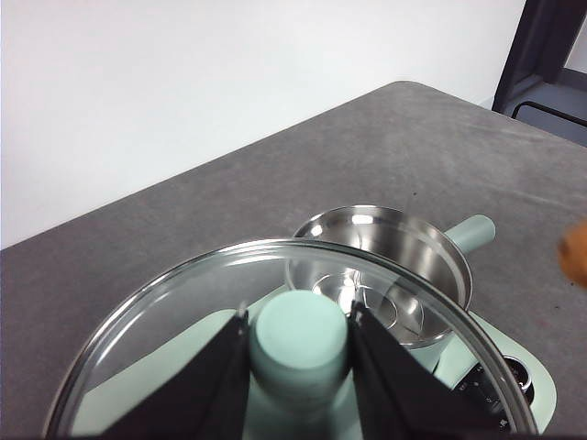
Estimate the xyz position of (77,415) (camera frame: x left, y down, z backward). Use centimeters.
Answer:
(7.5, 6.6, -14.0)

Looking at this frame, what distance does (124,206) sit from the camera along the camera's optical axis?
61.5 centimetres

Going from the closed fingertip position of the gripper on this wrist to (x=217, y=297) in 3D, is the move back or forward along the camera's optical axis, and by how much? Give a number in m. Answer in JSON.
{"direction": "forward", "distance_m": 0.060}

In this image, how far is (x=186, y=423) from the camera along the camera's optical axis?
7.0 cm

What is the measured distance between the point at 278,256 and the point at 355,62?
75.7cm

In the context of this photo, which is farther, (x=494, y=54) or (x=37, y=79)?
(x=494, y=54)

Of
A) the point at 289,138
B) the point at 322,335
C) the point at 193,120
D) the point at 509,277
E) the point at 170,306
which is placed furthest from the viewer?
the point at 289,138

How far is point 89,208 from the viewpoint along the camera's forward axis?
60.7 cm

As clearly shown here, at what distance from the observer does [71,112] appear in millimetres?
526

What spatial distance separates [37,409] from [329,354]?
41.4 cm

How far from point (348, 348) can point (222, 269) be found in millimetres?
92

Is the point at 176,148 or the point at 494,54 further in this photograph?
the point at 494,54

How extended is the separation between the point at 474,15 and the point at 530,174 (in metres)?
0.612

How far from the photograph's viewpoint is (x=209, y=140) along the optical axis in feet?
2.278

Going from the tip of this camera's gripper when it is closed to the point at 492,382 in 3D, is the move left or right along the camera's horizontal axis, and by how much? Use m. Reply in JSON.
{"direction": "right", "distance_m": 0.070}

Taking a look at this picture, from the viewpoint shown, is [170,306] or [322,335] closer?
[322,335]

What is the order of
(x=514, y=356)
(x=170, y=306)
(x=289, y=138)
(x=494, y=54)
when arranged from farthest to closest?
(x=494, y=54)
(x=289, y=138)
(x=514, y=356)
(x=170, y=306)

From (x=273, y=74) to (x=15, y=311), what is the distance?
514mm

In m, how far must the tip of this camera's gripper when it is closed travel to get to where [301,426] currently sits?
0.029

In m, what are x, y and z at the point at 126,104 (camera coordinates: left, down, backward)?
(0.237, -0.158, -0.568)

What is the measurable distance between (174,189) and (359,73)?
0.477 metres

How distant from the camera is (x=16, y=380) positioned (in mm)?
415

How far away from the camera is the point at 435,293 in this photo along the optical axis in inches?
7.03

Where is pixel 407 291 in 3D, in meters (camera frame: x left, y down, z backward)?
(-0.047, 0.032, -0.184)

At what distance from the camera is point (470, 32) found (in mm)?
1134

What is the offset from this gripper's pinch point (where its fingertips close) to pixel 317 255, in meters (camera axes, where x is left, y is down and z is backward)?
(-0.007, -0.013, -0.071)

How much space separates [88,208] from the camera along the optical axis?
605 millimetres
